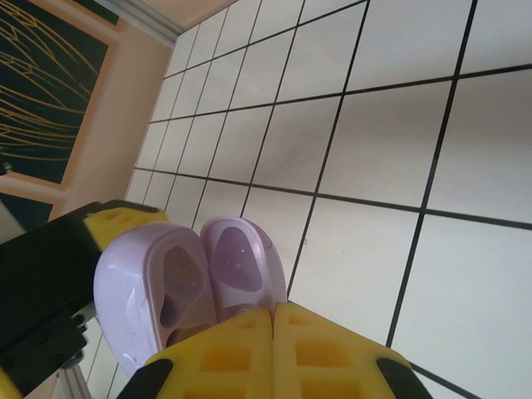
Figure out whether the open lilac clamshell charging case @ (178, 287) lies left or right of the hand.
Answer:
left
